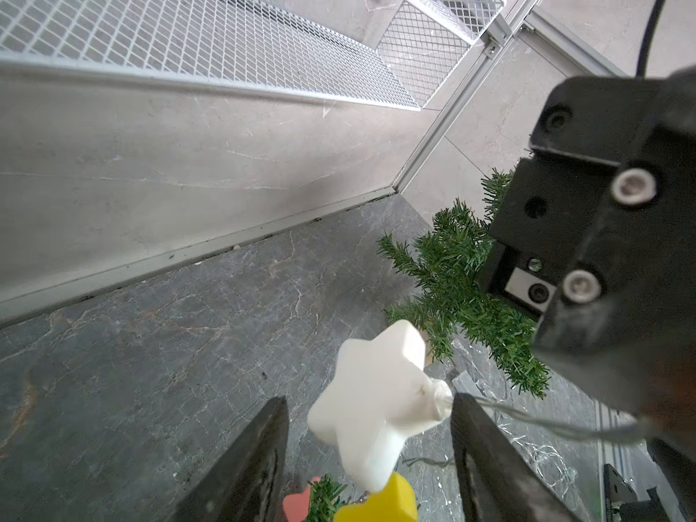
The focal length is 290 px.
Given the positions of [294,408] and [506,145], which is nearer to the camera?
[294,408]

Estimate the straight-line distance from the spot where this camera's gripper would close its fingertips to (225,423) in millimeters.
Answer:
288

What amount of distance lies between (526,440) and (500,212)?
587 millimetres

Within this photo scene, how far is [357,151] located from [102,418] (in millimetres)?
507

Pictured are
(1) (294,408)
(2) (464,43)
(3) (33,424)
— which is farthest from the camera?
(1) (294,408)

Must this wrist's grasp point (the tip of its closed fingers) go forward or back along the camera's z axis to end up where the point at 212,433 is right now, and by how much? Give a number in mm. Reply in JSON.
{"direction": "forward", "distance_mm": 218}

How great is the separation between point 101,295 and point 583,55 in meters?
0.871

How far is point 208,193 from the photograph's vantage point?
0.392m

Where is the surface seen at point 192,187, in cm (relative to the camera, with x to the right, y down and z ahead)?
(-18.8, -8.4, 36.8)

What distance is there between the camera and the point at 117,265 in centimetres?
36.9

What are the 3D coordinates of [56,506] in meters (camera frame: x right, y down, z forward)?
(-0.220, 0.175, 0.247)

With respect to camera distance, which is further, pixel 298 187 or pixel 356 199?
pixel 356 199

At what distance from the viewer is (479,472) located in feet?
0.266

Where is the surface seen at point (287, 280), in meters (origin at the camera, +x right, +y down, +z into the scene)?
(-0.093, 0.027, 0.469)

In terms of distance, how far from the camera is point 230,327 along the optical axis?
0.386 meters

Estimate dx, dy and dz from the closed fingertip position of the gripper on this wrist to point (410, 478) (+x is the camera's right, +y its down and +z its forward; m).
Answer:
(0.073, 0.211, 0.279)

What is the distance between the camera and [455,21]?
258 millimetres

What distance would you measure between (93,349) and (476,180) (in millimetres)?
789

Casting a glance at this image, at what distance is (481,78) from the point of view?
655 millimetres

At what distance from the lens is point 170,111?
0.282 metres

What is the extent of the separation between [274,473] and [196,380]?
0.283 metres

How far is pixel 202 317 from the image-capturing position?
14.88 inches

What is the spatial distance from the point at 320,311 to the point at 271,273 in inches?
3.68

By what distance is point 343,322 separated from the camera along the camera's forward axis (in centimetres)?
47.3

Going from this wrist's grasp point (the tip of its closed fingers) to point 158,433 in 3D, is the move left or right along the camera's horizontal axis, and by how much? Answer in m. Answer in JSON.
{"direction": "left", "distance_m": 0.185}

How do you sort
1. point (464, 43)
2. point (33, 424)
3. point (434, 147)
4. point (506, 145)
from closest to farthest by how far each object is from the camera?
point (33, 424) → point (464, 43) → point (506, 145) → point (434, 147)

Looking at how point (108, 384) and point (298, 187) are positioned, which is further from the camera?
point (298, 187)
